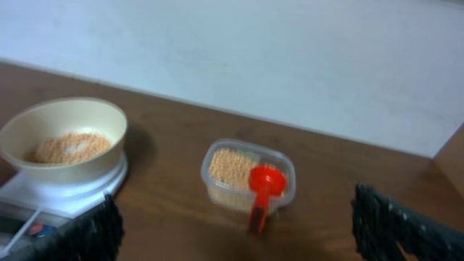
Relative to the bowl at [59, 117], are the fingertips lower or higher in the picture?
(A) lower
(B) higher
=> A
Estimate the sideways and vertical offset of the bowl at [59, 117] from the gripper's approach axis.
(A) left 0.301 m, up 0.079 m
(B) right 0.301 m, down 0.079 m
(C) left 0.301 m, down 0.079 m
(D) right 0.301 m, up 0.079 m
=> C
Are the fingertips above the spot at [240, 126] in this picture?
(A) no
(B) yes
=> A
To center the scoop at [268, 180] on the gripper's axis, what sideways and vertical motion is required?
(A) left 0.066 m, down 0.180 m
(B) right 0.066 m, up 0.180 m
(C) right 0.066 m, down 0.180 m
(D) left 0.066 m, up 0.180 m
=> C
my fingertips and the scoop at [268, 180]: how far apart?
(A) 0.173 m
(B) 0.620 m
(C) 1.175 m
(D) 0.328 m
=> D
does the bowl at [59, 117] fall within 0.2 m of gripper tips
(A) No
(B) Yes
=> A
